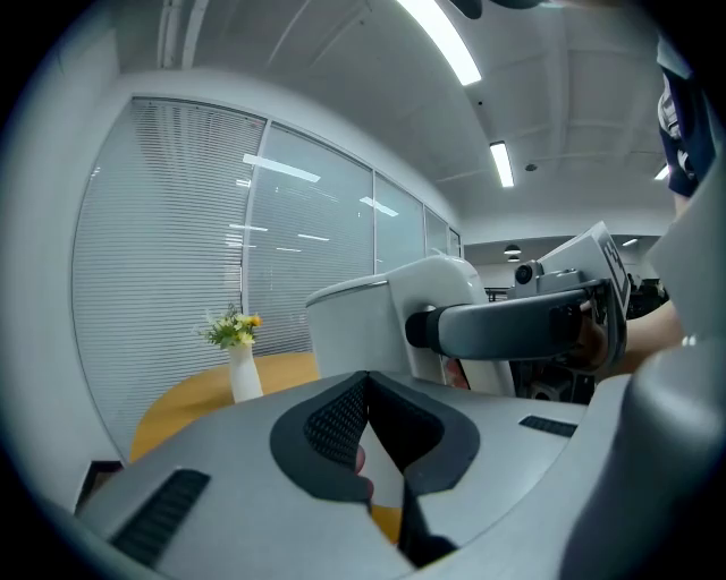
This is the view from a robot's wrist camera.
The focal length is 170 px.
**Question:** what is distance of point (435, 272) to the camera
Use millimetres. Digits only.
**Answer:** 96

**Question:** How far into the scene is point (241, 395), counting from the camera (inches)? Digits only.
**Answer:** 14.9

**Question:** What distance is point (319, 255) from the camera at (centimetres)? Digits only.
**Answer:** 121.1

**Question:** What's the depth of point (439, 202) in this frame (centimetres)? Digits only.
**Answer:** 292.7

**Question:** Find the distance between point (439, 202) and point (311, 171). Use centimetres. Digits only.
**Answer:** 268.9

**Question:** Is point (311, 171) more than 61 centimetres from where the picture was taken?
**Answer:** yep

